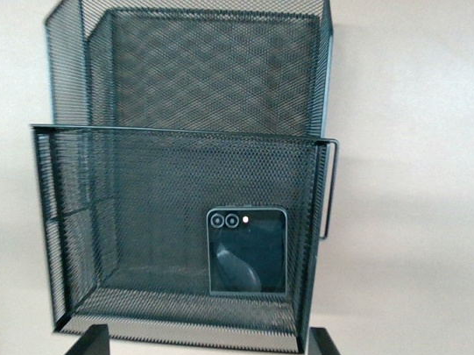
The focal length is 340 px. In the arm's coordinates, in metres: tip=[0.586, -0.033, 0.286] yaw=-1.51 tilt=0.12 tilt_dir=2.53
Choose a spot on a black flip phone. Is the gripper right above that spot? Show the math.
Black flip phone: pixel (246, 251)
Going straight down, the gripper lands at: (233, 244)
Error right in the picture ≈ 0.013 m
Error up in the picture ≈ -0.007 m
Picture right, in the arm's axes = (cos(yaw), sin(yaw)) = (cos(-1.51), sin(-1.51)) = (0.061, -0.998)
Picture up, in the arm's axes = (-sin(yaw), cos(yaw)) = (0.998, 0.061)
Move = error right × picture right + error up × picture up = 0.013 × (0.061, -0.998) + (-0.007) × (0.998, 0.061) = (-0.006, -0.013) m
Target = tip + move = (0.586, -0.033) + (-0.006, -0.013) = (0.580, -0.046) m
Length of the move = √((-0.006)² + (-0.013)²) = 0.014 m
Lined up (within 0.02 m)? 0.014 < 0.02, so yes
